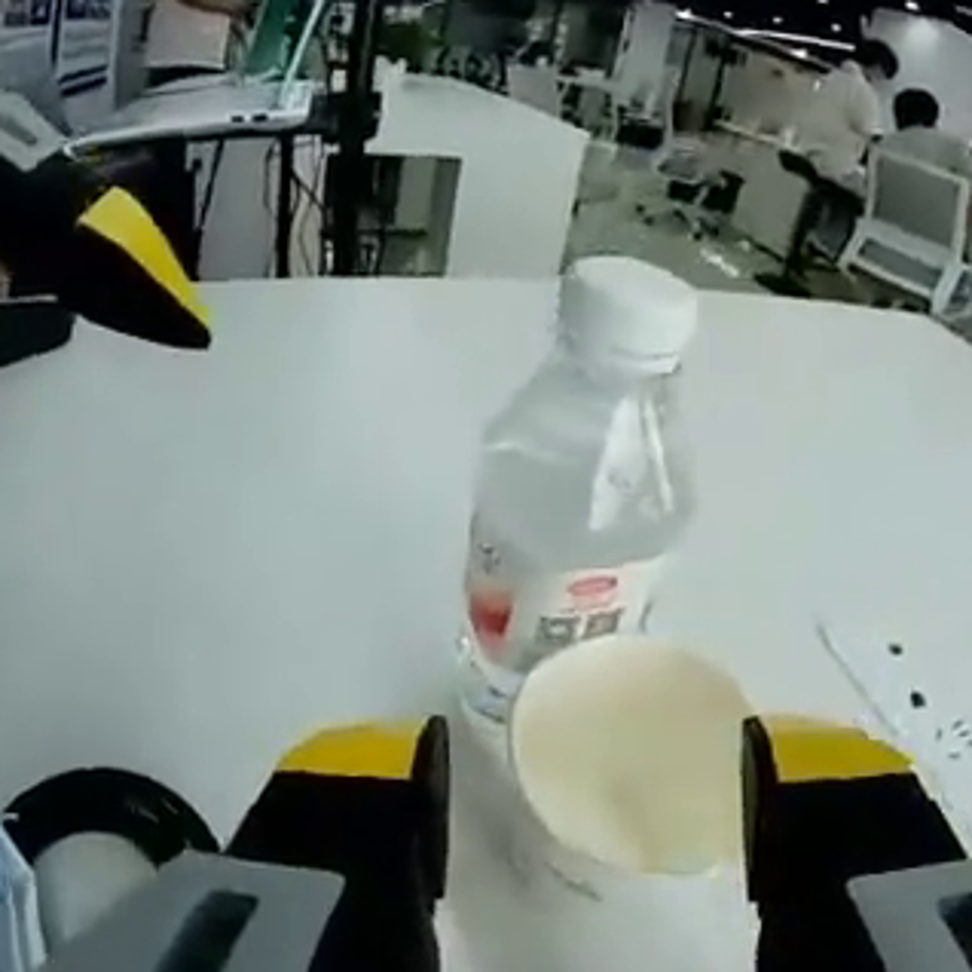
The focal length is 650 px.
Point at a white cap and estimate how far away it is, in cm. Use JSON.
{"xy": [625, 307], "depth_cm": 14.9}
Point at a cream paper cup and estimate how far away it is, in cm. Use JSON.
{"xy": [625, 719], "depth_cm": 16.4}
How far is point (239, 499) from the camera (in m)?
0.314
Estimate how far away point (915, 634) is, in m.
0.318
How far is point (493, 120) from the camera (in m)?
1.988
